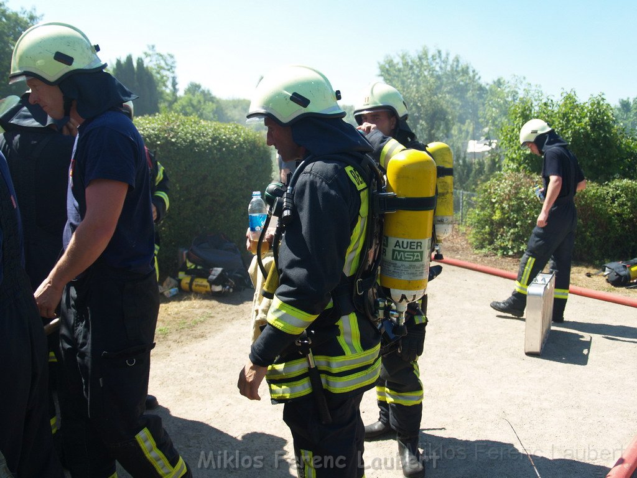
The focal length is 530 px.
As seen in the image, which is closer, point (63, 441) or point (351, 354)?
point (351, 354)

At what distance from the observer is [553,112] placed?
36.5 ft

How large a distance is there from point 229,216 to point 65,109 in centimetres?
570

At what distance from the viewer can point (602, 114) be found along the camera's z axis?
1090 centimetres

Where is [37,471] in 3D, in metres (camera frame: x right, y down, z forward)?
(-1.23, 1.01, 2.32)

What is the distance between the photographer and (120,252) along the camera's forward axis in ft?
8.32

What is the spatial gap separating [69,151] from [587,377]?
449cm

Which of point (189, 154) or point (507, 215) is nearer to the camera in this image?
point (189, 154)

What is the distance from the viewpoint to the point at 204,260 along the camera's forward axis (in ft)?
23.9

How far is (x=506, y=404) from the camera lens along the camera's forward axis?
420 centimetres

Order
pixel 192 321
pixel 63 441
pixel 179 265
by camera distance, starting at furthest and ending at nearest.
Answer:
pixel 179 265
pixel 192 321
pixel 63 441

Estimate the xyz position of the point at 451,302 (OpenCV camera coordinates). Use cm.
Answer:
(172, 82, 687)

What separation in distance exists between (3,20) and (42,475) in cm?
4461

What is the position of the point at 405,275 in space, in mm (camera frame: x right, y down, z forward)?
(433, 180, 2637)

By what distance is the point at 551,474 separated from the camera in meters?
3.32

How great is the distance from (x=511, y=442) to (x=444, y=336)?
2.04 metres

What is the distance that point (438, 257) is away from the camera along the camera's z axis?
4141 millimetres

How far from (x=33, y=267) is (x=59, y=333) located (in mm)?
510

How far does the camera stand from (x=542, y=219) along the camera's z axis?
5.88m

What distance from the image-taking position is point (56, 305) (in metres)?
2.56

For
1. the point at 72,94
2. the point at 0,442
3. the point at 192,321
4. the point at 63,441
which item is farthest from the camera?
the point at 192,321

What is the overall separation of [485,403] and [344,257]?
8.48 feet

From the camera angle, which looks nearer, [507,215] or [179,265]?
[179,265]
